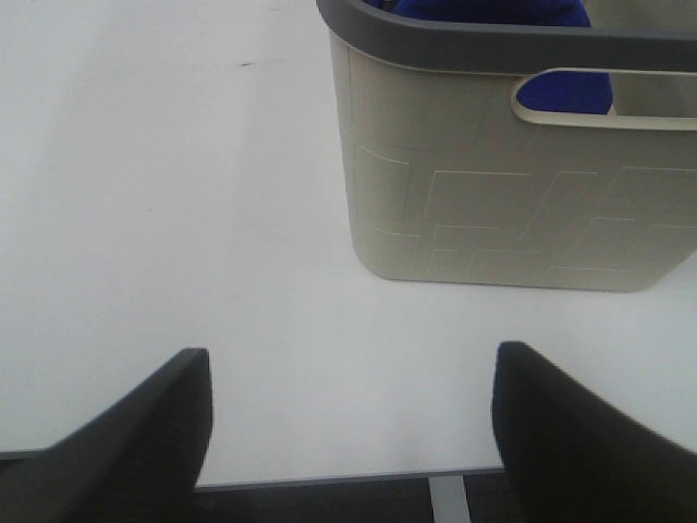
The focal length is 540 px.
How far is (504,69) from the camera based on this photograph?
8.06 inches

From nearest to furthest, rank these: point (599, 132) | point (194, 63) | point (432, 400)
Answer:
point (599, 132), point (432, 400), point (194, 63)

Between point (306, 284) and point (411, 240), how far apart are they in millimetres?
87

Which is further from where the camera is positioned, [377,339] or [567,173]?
[377,339]

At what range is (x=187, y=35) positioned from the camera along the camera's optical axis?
511mm

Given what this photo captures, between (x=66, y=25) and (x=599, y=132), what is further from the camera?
(x=66, y=25)

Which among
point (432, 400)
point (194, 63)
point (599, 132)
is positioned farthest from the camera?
point (194, 63)

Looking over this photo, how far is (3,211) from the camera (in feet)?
1.326

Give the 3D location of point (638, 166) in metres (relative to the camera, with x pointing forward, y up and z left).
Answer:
(0.251, 0.035, -0.132)

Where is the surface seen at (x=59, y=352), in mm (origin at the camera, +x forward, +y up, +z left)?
(347, -69, 183)

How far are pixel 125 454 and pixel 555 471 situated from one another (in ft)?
0.223

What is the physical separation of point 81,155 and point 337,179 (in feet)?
0.666

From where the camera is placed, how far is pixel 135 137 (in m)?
0.444

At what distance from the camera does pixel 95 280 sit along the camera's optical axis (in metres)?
0.375

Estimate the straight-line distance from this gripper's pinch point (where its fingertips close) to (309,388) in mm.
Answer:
225

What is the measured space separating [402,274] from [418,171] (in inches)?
4.52

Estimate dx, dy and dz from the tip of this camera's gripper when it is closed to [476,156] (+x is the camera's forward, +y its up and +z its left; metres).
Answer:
(0.134, 0.072, -0.059)

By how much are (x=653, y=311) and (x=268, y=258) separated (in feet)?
0.859

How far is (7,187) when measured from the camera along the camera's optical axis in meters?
0.416

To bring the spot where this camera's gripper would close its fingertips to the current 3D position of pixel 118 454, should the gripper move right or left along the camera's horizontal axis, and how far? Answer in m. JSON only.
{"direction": "left", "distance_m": 0.032}

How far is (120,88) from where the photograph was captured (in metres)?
0.473

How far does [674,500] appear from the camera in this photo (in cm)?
6.3

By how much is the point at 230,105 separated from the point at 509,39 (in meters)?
0.315

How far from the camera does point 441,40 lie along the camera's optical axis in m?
0.198

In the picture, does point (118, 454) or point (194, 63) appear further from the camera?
point (194, 63)

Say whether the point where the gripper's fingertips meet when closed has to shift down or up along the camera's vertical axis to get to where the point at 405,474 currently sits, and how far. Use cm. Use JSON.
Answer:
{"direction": "down", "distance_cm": 10.0}

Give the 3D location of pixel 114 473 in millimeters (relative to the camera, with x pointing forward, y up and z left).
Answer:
(74, -31, 31)
